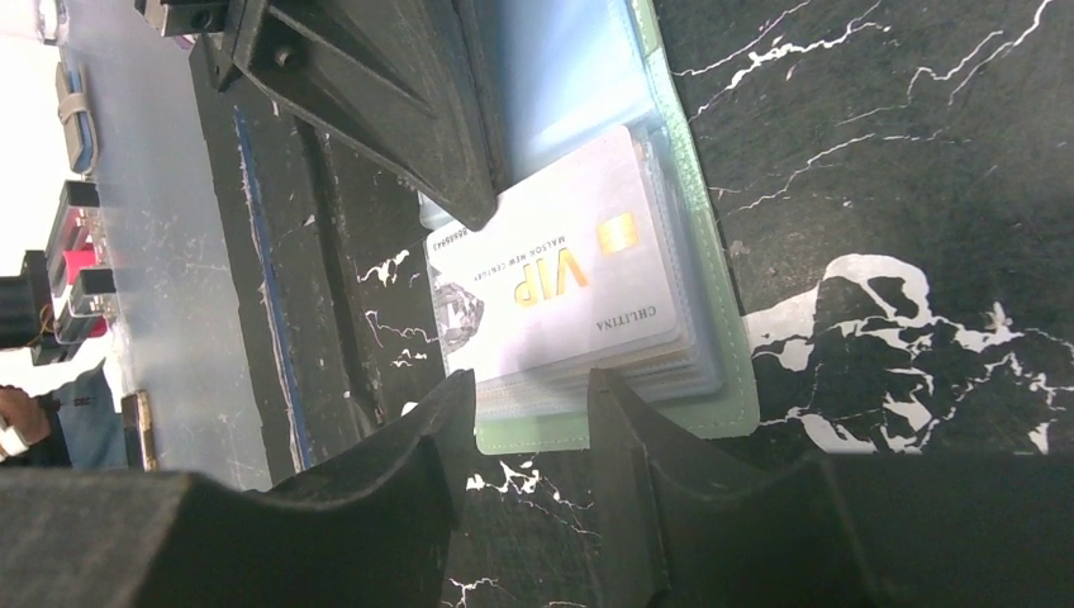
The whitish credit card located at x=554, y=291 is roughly 5.4 centimeters across.
